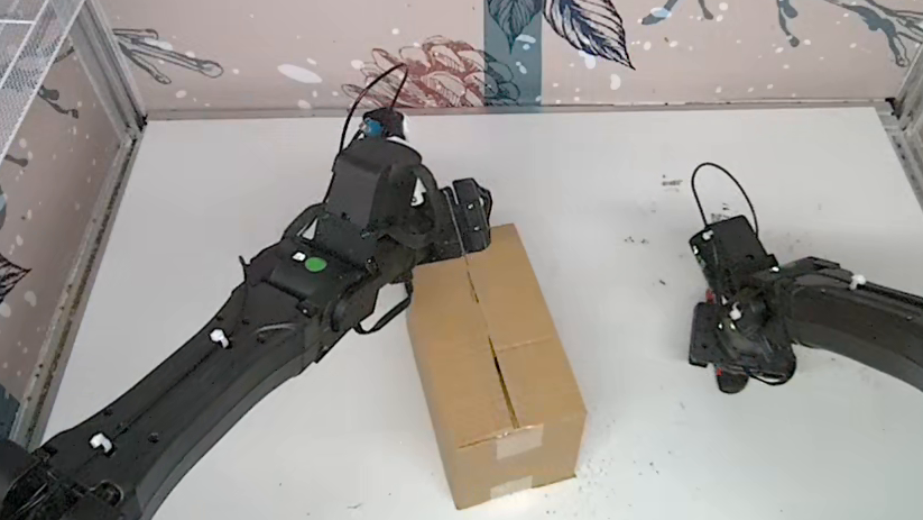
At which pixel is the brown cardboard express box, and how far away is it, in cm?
(508, 403), 76.3 cm
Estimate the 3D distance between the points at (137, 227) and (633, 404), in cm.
70.3
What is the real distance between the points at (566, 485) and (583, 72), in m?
0.626
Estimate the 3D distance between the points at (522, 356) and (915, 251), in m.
0.612
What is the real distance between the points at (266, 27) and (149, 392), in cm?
77.1
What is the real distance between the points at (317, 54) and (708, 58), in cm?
58.2
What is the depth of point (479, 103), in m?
1.272
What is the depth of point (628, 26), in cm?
117.9
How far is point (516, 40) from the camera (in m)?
1.202
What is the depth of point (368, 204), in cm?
61.3
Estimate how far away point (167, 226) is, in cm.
110.7
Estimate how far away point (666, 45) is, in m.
1.205
